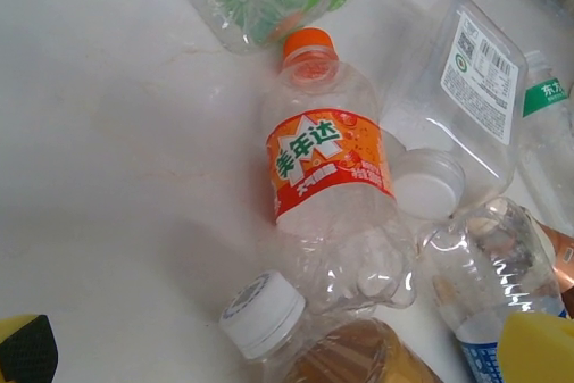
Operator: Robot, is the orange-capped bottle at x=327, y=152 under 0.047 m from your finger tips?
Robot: no
